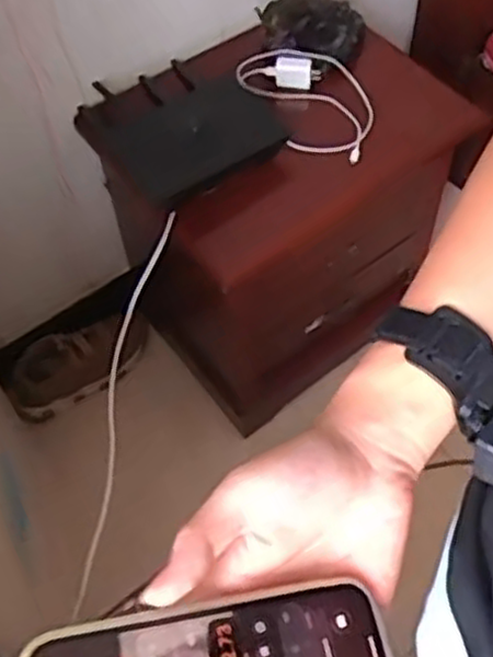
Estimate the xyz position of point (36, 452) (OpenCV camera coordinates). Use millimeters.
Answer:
(-376, 219, 1486)

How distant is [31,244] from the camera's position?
1.37 meters

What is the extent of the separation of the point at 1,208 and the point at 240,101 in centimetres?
42.7

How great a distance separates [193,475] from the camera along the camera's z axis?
4.938 ft

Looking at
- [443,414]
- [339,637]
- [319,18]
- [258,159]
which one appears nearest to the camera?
[339,637]

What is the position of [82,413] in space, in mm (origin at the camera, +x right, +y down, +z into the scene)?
(-308, 156, 1548)

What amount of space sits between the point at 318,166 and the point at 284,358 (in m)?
0.40

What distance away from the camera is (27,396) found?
58.26 inches

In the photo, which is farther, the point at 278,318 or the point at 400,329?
the point at 278,318

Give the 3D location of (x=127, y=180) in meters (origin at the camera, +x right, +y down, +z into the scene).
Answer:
(-0.174, -0.220, 1.162)

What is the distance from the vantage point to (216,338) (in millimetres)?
1310

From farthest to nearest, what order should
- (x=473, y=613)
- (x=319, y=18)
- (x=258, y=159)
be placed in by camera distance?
(x=319, y=18) > (x=258, y=159) > (x=473, y=613)

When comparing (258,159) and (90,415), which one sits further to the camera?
(90,415)

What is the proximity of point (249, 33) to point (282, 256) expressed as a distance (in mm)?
441

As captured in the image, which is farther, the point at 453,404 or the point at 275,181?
the point at 275,181

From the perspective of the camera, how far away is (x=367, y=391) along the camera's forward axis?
38.7 centimetres

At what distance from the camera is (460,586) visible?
45.5 cm

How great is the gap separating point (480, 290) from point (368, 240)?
3.128 feet

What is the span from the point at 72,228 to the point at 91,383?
0.32 m

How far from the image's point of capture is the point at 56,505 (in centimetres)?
140.7

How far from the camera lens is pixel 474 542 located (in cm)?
44.8

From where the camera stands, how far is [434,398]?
0.39 m

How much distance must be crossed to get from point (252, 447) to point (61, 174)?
627mm
